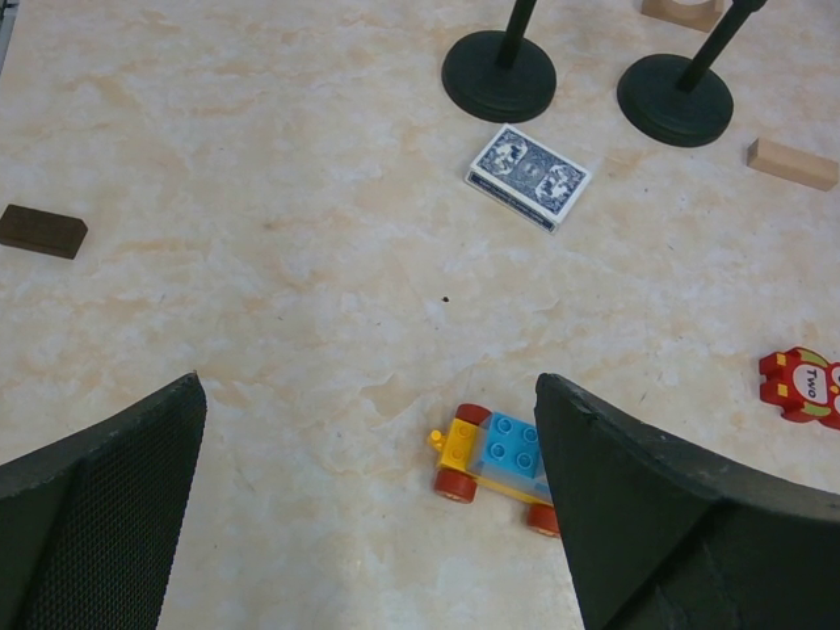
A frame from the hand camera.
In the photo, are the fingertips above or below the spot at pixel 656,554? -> Above.
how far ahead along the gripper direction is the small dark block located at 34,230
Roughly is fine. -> 24 centimetres.
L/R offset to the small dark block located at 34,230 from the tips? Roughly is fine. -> Left: 26 centimetres.
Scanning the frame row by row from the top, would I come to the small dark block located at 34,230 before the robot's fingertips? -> Yes.
